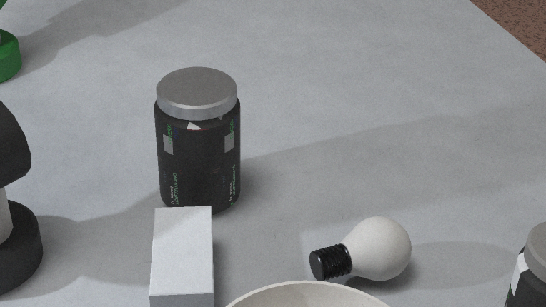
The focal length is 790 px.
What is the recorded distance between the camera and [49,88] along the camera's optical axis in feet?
2.91

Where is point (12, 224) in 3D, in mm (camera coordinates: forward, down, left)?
(642, 58, 211)

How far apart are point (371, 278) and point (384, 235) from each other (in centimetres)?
3.9

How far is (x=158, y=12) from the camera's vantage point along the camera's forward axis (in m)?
1.05

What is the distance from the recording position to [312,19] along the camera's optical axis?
104.4 cm

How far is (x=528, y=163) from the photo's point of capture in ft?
2.60

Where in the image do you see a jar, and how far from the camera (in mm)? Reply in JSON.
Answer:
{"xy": [198, 138], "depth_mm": 657}

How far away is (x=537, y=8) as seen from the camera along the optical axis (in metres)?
2.72

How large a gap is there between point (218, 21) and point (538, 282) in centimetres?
63.8

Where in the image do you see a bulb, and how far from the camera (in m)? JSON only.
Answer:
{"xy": [365, 252], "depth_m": 0.623}

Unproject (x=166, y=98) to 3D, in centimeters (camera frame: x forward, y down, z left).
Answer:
(65.2, -4.6, 8.8)

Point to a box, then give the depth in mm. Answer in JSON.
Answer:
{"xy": [182, 268], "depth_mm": 598}

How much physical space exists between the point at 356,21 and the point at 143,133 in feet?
1.19

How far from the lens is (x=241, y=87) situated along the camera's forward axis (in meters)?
0.90

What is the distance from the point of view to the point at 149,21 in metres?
1.03

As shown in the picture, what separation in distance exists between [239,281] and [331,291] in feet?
0.33

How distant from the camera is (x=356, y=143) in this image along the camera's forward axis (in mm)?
814
